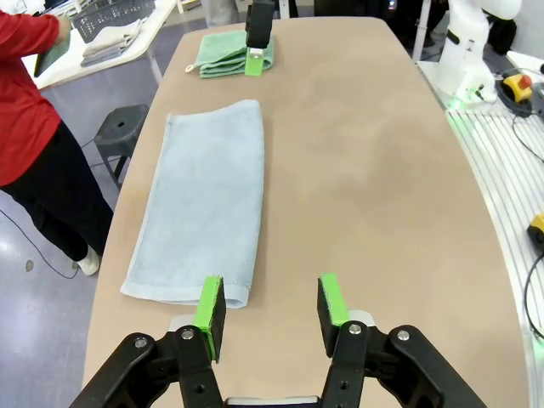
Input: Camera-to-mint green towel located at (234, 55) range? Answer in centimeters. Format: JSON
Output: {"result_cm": 62.6}
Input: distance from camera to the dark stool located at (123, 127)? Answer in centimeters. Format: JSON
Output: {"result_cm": 130.3}
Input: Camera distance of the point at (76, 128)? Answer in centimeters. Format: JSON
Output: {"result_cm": 208.8}
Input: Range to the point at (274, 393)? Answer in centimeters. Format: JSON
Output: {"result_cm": 30.5}
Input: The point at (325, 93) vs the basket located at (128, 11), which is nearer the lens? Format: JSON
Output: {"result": "point at (325, 93)"}
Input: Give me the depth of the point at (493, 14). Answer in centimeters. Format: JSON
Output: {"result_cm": 46.3}
